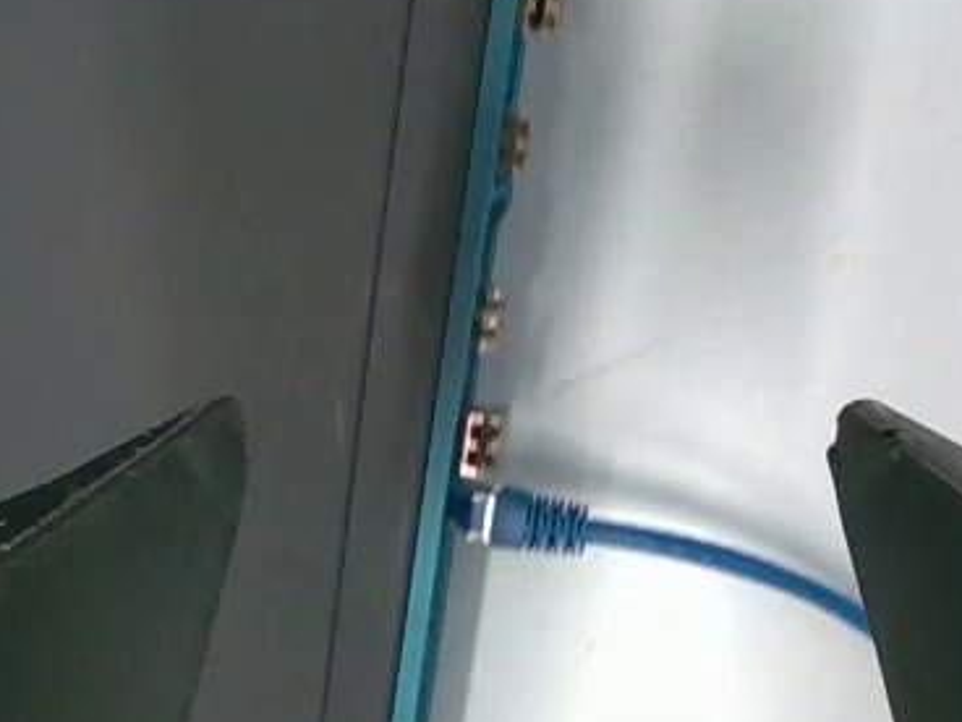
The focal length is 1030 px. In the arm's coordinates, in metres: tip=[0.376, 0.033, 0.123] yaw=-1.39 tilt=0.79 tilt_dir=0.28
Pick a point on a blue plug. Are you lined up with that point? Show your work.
Blue plug: pixel (529, 521)
Where the gripper would land if it went straight down: (586, 328)
Offset right in the image: about -0.013 m
Offset up in the image: about -0.045 m
Image right, in the arm's axes = (cos(yaw), sin(yaw)) = (cos(-1.39), sin(-1.39)) = (0.180, -0.984)
Image up, in the arm's axes = (-sin(yaw), cos(yaw)) = (0.984, 0.180)
Move = offset right * image right + offset up * image up = -0.013 * (0.180, -0.984) + (-0.045) * (0.984, 0.180) = (-0.047, 0.005) m
Goal = tip + move = (0.376, 0.033) + (-0.047, 0.005) = (0.329, 0.038) m
Distance to move = sqrt((-0.047)^2 + 0.005^2) = 0.047 m
Lined up (within 0.02 m)? 0.047 >= 0.02, so no
